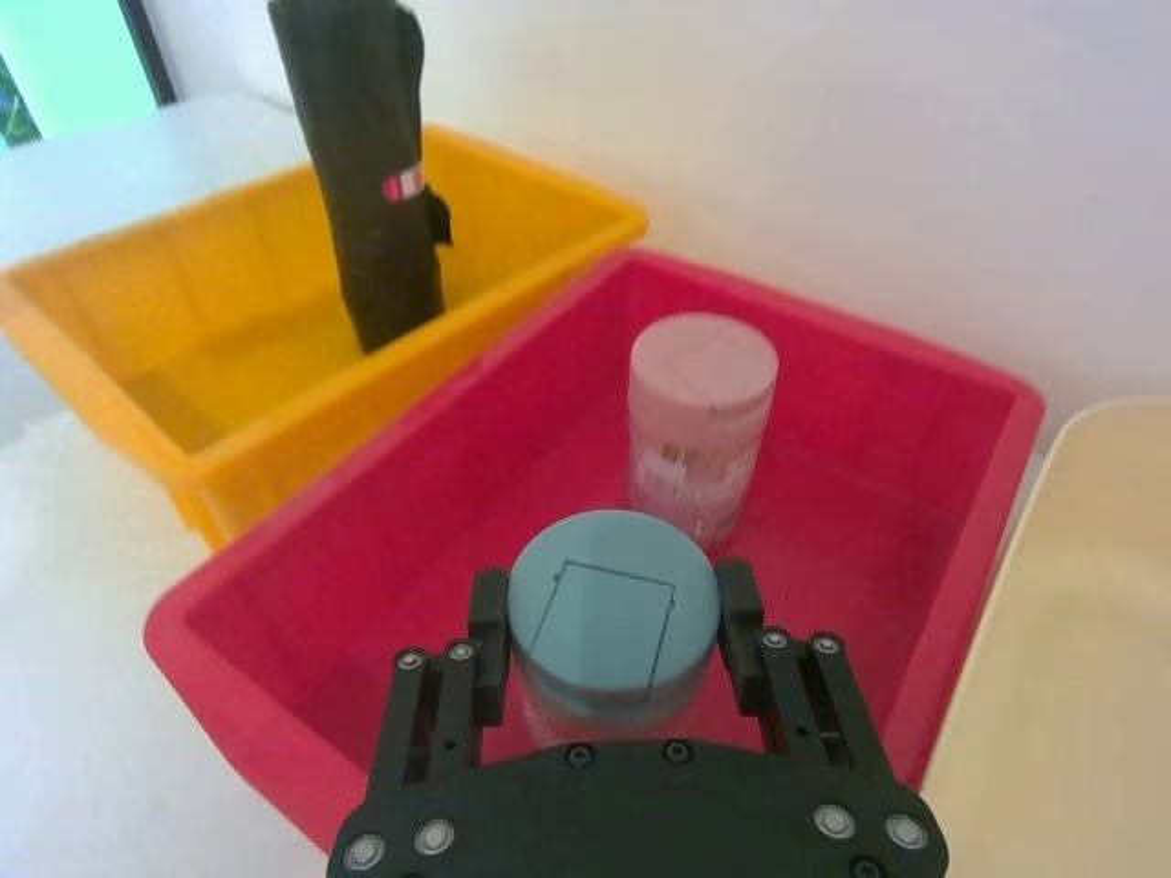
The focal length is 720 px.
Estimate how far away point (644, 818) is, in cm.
10.3
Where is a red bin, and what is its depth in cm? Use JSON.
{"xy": [879, 551], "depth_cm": 27.9}
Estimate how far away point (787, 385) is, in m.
0.30
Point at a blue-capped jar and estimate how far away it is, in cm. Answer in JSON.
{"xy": [608, 613], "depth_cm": 16.8}
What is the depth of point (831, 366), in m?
0.28
